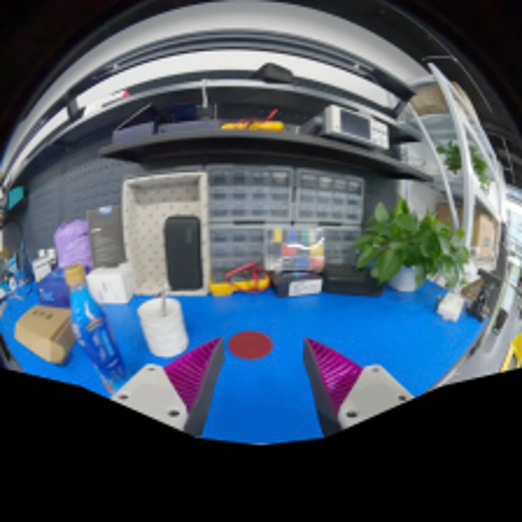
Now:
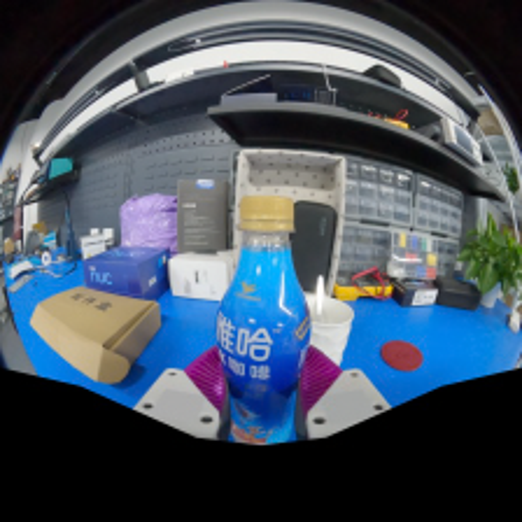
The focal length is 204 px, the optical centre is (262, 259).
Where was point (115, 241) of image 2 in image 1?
[56, 260]
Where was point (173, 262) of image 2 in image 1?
[89, 277]
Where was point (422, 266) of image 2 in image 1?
[305, 258]
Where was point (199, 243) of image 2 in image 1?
[106, 259]
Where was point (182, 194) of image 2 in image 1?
[90, 221]
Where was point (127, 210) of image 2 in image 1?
[58, 237]
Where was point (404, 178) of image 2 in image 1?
[281, 175]
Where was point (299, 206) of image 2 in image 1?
[168, 221]
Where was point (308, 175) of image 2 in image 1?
[182, 191]
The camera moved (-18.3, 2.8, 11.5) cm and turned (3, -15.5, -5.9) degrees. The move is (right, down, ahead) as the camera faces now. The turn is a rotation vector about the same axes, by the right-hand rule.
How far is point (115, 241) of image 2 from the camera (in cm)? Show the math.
In image 1: (56, 260)
Lens distortion: too large to triangulate
Depth by eye ≈ 84.5 cm
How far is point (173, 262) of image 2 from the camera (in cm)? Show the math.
In image 1: (89, 277)
Lens distortion: too large to triangulate
Depth by eye ≈ 44.8 cm
